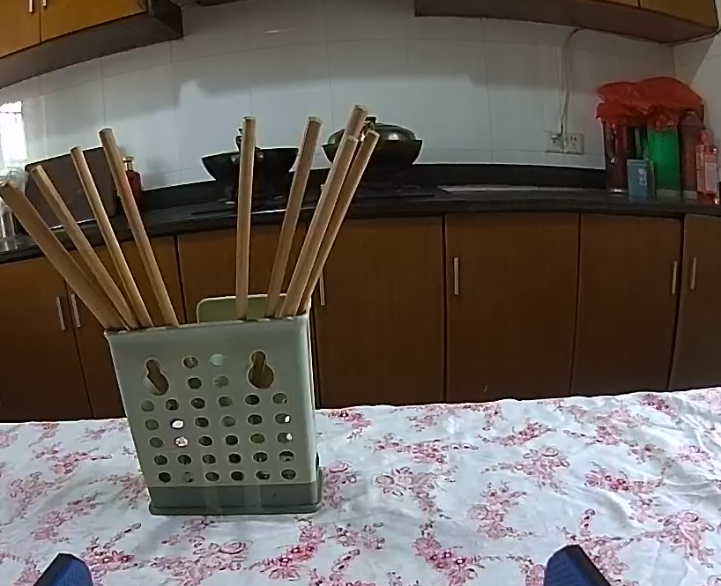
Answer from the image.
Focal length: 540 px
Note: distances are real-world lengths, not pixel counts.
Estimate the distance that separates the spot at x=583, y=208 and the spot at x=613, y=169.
0.59 m

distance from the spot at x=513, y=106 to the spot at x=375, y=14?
0.64 m

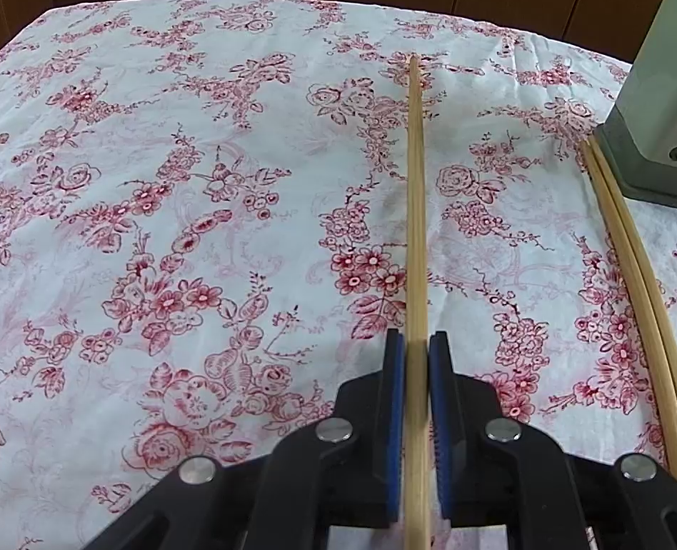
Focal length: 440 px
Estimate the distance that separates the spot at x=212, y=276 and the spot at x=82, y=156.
0.10 m

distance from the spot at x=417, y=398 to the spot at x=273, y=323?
0.05 m

